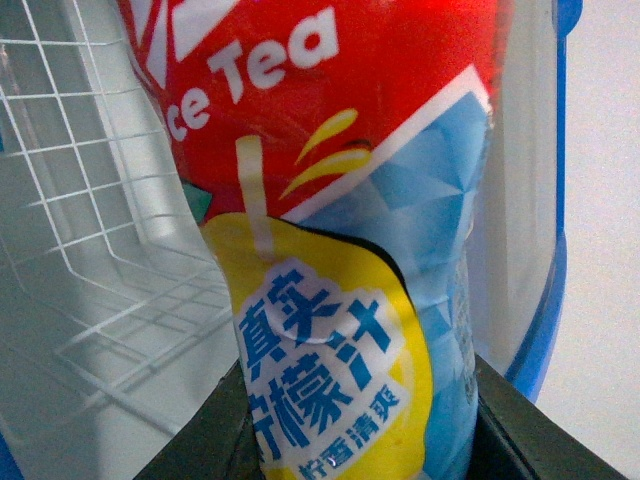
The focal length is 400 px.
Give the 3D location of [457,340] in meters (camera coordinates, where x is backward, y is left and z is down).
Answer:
(-0.067, -0.023, 0.016)

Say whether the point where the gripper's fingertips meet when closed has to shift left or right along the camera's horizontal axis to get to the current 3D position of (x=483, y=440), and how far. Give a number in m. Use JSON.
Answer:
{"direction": "right", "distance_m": 0.021}

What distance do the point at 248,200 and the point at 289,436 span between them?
0.038 metres

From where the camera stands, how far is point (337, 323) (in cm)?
6.1

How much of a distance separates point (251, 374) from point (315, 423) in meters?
0.013

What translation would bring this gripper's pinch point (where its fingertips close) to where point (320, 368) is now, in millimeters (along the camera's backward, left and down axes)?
(39, 8, -3)

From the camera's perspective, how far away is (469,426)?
73 millimetres

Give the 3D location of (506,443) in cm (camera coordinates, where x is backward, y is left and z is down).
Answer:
(-6.4, -3.0, 3.2)

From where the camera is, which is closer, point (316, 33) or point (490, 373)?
point (316, 33)

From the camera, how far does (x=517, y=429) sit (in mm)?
65

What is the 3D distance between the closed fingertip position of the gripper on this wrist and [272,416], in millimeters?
39

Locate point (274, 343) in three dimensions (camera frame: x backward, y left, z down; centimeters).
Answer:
(-6.4, 0.7, 1.6)

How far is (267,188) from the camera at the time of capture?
6.0 cm

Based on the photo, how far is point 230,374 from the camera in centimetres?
7.9

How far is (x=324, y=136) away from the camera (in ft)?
0.183

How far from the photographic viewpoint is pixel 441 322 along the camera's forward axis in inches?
2.53

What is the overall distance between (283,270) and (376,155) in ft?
0.074

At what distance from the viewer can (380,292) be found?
0.198 ft

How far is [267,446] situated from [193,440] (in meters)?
0.013

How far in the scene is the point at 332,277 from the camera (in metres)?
0.061

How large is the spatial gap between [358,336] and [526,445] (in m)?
0.032

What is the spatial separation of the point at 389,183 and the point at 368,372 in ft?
0.094
